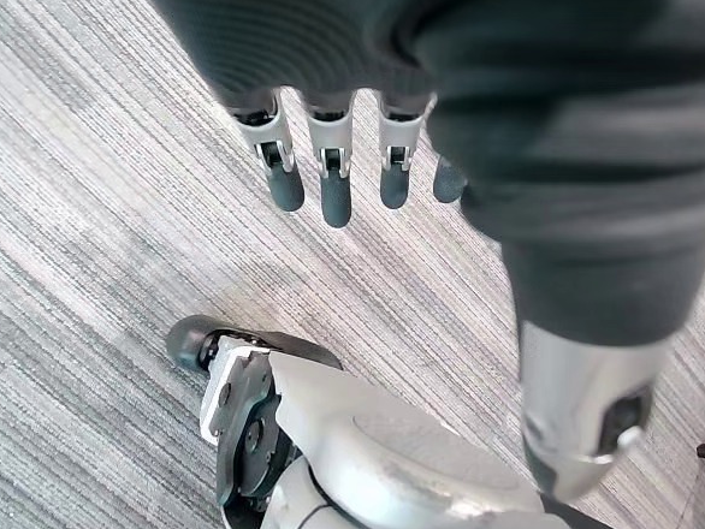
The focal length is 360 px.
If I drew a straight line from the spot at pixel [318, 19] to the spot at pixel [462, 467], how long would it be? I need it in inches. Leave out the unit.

3.7

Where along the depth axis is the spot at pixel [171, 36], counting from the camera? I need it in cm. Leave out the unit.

41.7

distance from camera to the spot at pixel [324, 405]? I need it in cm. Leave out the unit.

10.3

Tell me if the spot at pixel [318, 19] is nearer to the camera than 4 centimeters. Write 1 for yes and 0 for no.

0

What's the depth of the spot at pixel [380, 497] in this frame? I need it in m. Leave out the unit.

0.072

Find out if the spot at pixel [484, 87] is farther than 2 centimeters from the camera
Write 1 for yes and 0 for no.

1

